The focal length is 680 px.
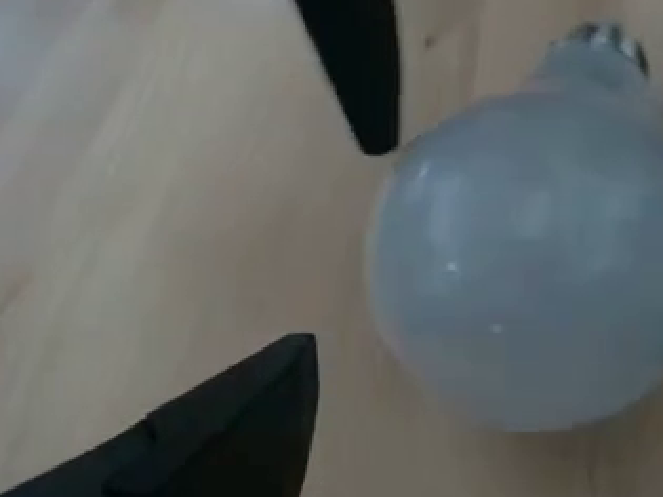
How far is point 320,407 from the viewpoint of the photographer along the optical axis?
149 mm

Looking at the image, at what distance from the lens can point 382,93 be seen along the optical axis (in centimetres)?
11.9

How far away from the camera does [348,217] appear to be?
0.581 ft

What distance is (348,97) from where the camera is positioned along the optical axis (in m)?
0.120

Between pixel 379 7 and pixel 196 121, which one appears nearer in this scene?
pixel 379 7

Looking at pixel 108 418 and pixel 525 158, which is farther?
pixel 108 418

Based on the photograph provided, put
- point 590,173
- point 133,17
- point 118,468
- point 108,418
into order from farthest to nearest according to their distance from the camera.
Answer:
1. point 133,17
2. point 108,418
3. point 590,173
4. point 118,468

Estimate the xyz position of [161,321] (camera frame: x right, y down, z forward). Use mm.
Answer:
(-42, 18, 180)

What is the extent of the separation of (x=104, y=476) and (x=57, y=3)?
11.20 inches

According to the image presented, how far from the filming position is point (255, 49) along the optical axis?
235 millimetres

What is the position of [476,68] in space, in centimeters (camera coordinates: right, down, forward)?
(4.2, -5.2, 19.2)

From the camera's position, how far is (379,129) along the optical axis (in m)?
0.122

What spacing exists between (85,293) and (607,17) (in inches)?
6.46

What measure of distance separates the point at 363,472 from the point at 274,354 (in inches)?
1.98

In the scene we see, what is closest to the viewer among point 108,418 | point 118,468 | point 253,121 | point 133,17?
point 118,468

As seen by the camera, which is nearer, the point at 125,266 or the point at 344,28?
the point at 344,28

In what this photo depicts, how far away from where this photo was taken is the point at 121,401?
0.559 ft

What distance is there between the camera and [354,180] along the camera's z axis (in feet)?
0.605

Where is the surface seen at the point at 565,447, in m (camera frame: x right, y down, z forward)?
(0.044, 0.038, 0.124)

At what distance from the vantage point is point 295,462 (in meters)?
0.097

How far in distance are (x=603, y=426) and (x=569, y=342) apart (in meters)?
0.041

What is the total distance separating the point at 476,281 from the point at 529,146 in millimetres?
22

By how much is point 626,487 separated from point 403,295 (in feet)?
0.186
